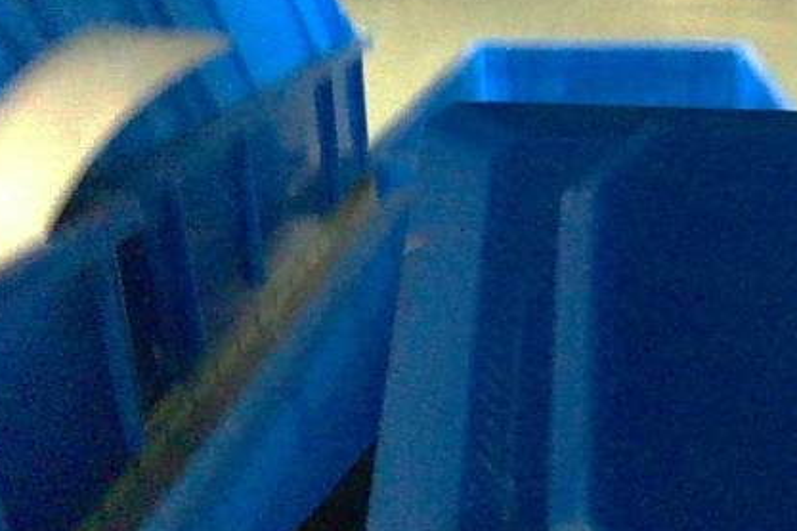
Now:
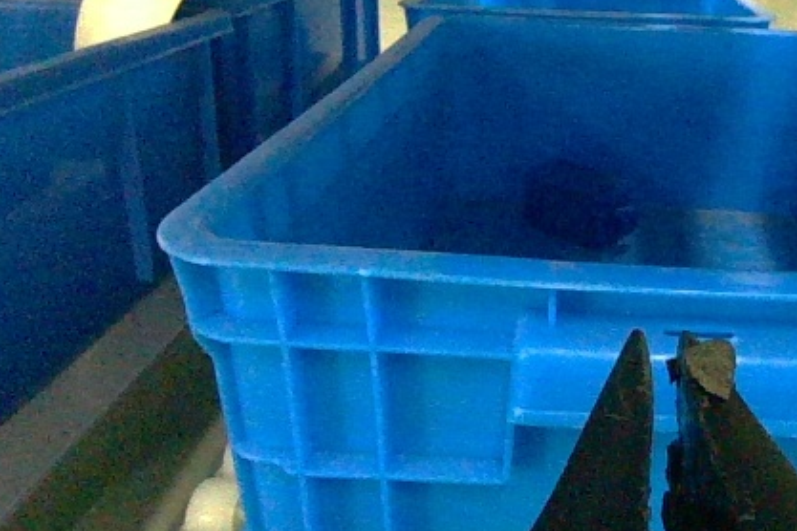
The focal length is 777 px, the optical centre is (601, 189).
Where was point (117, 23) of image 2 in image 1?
out of view
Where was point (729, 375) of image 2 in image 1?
on the gripper
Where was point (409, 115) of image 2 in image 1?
[357, 365]
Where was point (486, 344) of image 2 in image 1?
out of view
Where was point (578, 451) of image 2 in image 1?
on the gripper
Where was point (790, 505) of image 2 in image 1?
on the gripper
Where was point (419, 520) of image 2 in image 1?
out of view
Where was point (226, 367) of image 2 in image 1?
out of view
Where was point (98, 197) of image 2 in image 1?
out of view
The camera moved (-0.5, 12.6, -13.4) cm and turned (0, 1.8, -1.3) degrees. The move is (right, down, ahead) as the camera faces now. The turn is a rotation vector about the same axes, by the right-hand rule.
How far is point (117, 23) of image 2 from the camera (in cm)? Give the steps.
Match in image 1: out of view, so can't triangulate
Depth by eye ≈ 52.1 cm
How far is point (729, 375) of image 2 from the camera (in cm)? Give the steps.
Match in image 1: it moves with the camera, so can't triangulate
Depth by eye ≈ 9.0 cm
